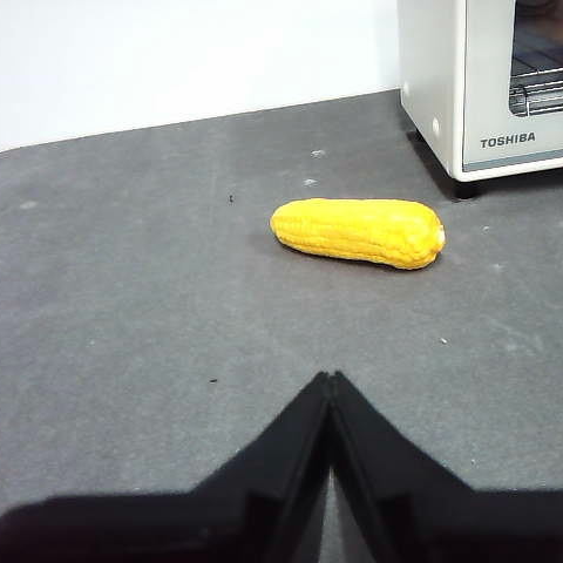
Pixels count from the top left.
What move in the plane perpendicular to the gripper's axis makes the tool tip face the oven @ column 555, row 82 head-on?

Right by 16 centimetres / up by 7 centimetres.

How far forward must the end effector still travel before its fingertips draw even with the oven @ column 555, row 82?

29 centimetres.

How far ahead of the fingertips, in the direction they point, is the yellow ridged corn cob @ column 358, row 230?

24 centimetres.

How far do I need to slide sideways to line up with the yellow ridged corn cob @ column 358, row 230?

Right by 2 centimetres.

